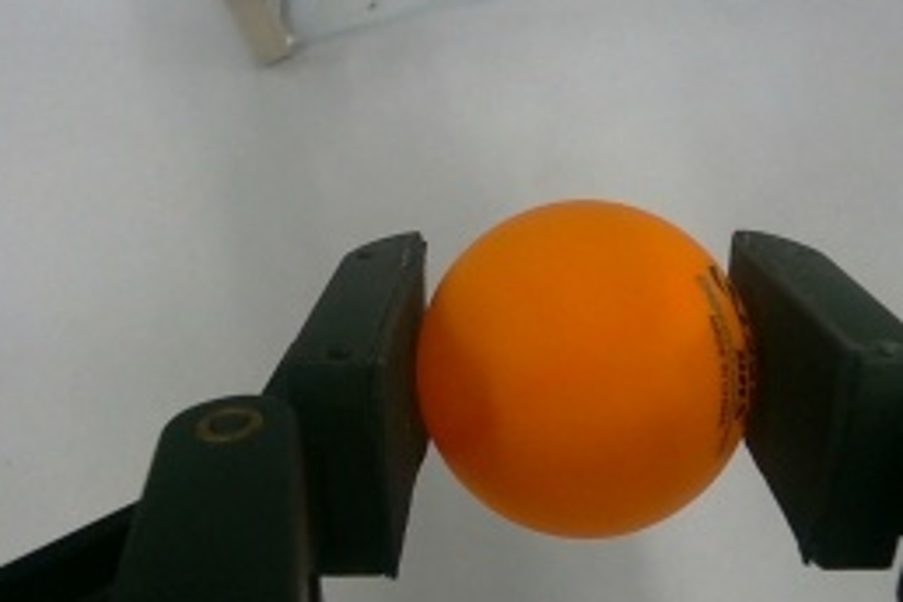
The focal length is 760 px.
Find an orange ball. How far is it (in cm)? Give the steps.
Position in the image: (582, 348)
Edges: (584, 201), (584, 533)
Size in pixels = 533 - 201 = 332 px
True size: about 4.1 cm
Depth = focal length * true size / size in pixels = 760 * 4.1 / 332 = 9.4 cm
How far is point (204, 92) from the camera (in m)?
0.21
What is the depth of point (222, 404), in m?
0.07
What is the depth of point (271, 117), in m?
0.21
